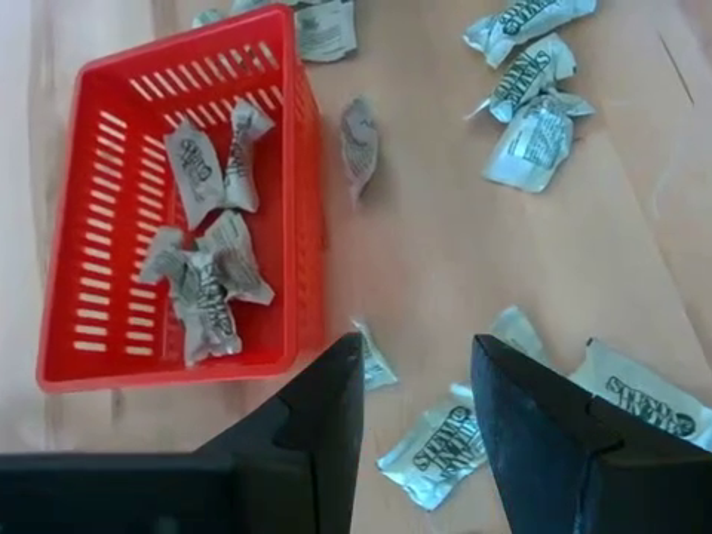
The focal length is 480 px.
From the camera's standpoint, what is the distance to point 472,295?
0.199 m

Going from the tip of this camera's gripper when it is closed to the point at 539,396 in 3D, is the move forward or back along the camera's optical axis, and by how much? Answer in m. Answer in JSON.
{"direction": "back", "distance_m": 0.036}

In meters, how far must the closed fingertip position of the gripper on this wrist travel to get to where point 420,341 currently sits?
0.094

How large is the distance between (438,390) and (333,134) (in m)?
0.134

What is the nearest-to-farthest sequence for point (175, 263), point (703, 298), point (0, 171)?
point (703, 298) → point (175, 263) → point (0, 171)

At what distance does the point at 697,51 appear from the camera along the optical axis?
7.62 inches

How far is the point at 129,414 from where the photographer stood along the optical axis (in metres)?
0.239

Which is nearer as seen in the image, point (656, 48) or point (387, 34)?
point (656, 48)

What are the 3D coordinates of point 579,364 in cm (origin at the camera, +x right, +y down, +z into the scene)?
(8.5, 3.7, 18.0)

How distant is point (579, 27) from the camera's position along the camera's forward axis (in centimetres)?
21.3

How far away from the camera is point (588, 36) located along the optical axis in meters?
0.211

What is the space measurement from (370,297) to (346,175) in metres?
0.061

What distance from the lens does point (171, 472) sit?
0.035 meters

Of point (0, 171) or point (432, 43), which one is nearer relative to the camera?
point (432, 43)

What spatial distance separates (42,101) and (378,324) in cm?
28.0

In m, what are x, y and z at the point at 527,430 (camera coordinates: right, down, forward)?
(0.027, 0.026, 0.074)

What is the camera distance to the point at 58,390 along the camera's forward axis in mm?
185

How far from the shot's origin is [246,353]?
22.1 centimetres

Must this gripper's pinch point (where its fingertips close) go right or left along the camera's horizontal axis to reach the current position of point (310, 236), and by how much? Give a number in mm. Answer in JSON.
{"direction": "left", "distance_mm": 33}

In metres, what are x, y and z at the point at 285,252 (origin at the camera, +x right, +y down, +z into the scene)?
(-0.024, -0.005, 0.167)

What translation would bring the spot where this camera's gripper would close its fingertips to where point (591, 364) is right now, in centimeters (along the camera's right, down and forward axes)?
(7.3, 1.6, 6.5)

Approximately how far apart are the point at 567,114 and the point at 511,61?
41mm

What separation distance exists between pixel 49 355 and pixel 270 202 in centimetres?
11.4

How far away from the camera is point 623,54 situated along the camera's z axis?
0.668ft

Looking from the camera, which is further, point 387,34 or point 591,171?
point 387,34

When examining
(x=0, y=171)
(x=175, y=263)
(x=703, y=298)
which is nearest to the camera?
(x=703, y=298)

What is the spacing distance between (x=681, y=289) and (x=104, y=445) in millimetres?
267
